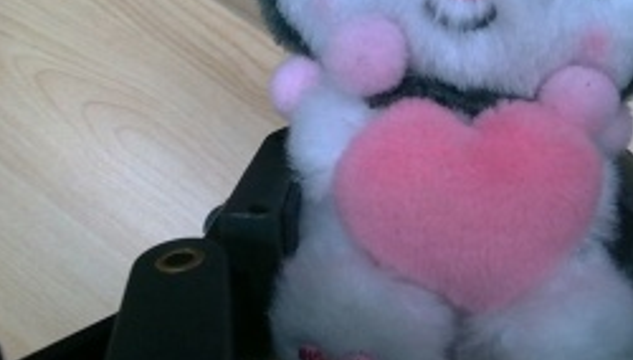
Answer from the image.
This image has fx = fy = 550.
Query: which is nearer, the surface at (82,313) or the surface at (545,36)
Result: surface at (545,36)
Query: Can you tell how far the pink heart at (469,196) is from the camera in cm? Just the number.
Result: 7.0
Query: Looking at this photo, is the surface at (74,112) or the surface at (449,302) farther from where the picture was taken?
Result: surface at (74,112)
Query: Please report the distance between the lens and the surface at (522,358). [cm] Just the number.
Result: 6.9
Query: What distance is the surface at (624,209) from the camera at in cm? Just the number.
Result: 7.5
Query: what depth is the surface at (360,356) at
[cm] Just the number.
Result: 7.5
